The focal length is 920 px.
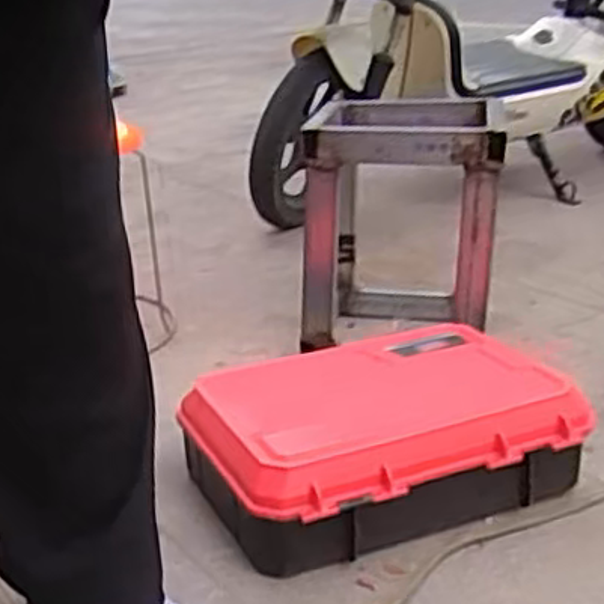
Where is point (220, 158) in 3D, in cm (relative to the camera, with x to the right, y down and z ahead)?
(-23.1, -39.7, 259.6)

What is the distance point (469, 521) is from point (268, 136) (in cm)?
98.2

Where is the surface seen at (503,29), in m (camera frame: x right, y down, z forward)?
(0.464, -0.631, 2.259)

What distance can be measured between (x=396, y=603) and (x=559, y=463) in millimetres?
266

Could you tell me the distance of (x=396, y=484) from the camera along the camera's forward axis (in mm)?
833

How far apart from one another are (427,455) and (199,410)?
22.9 centimetres

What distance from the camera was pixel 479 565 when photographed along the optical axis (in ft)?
2.78

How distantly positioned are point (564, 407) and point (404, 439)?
0.17 meters

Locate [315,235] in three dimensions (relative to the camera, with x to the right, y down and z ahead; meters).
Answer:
(0.015, -0.082, 1.170)

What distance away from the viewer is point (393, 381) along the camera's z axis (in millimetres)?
967

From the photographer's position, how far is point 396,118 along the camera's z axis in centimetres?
133.6

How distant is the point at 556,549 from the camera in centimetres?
88.5

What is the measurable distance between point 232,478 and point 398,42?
1.22 m

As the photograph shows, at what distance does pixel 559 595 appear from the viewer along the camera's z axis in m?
0.82

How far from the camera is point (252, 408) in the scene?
2.937ft

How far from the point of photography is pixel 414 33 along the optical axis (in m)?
1.90

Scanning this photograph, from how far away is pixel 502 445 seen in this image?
2.881 ft

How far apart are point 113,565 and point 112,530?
2.5cm
